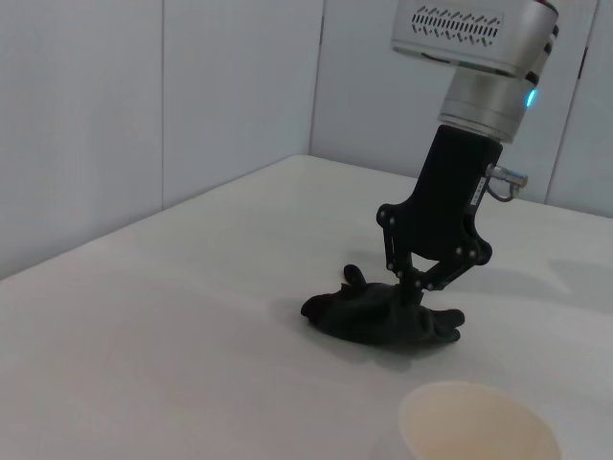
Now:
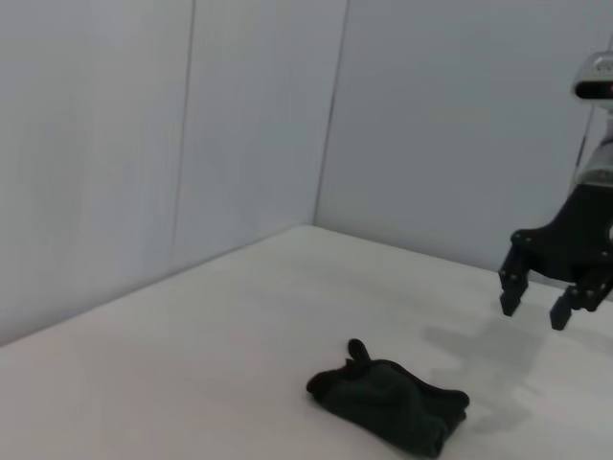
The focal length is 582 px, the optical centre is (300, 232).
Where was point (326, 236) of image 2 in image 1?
[322, 164]
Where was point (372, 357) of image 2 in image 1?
[366, 281]
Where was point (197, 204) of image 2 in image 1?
[186, 134]
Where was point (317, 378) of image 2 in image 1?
[312, 301]
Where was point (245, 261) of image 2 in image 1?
[239, 191]
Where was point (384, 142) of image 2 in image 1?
[379, 63]
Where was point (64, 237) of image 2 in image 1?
[48, 170]
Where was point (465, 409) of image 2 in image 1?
[460, 326]
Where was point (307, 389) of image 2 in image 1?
[302, 313]
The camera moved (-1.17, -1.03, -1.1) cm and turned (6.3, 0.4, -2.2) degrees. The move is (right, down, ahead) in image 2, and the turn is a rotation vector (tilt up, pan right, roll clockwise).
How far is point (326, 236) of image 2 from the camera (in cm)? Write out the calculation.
Match in image 1: (322, 164)
Lens distortion: small
With the camera's turn undone = (322, 164) rotated by (-6.3, -0.4, 2.2) degrees = (319, 229)
Shift in x = 319 − 326 = -7 px, too small to triangulate
Depth by eye ≈ 97.5 cm
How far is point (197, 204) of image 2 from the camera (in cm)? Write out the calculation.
Match in image 1: (186, 134)
Lens distortion: small
With the camera's turn undone = (186, 134) rotated by (-6.3, -0.4, 2.2) degrees = (186, 194)
Shift in x = 186 − 197 = -11 px
Pixels from centre = 186 − 300 = -114 px
Depth = (focal length × move right − pixels from centre × move ahead) ÷ shift = (582 × (-1.17) − (-114) × (-1.1)) ÷ (-11) = (-680.94 − 125.4) ÷ (-11) = -806.34 ÷ (-11) = 73.3 cm
